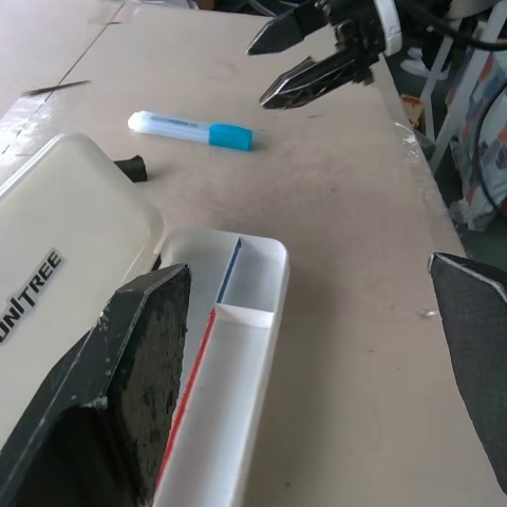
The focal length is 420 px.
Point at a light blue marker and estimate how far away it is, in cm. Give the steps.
Location: (218, 134)
Endpoints: (129, 119), (251, 140)
Span in pixels = √((251 − 129)² + (140 − 119)²) = 124 px
Actual span ≈ 11.7 cm
Depth = focal length × actual span / span in pixels = 420 × 11.7 / 124 = 39.6 cm
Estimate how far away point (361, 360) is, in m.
0.24
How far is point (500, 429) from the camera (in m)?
0.07
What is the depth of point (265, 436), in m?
0.21
